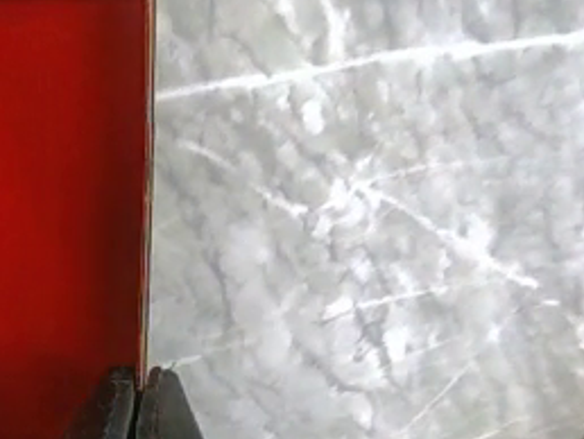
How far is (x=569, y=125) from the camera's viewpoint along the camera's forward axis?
0.978 feet

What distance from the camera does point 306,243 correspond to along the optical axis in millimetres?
256

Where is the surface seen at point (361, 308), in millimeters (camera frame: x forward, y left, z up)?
(276, -20, -27)

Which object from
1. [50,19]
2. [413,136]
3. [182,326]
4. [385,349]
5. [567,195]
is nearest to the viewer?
[50,19]

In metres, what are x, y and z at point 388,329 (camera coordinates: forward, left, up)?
(0.285, -0.030, -0.035)

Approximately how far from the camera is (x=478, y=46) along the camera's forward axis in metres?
0.27

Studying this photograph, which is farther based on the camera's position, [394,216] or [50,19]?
[394,216]

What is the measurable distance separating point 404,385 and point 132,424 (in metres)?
0.20

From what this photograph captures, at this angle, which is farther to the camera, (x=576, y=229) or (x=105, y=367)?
(x=576, y=229)

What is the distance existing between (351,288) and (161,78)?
93mm

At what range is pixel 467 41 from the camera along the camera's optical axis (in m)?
0.26

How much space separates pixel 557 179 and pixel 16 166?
20.6 centimetres

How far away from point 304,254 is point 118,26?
0.422 ft

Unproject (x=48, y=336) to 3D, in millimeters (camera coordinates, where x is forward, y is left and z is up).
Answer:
(150, 42, -20)

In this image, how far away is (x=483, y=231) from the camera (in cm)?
29.3

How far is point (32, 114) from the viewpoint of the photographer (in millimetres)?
142

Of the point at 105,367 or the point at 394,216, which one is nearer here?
the point at 105,367

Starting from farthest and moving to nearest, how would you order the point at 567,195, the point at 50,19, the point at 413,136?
the point at 567,195, the point at 413,136, the point at 50,19

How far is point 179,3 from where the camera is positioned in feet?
0.69

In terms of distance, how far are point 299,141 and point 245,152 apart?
0.055 feet

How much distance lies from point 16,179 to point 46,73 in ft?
0.06

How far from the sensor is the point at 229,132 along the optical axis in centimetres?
23.0

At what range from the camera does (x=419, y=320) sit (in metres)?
0.29
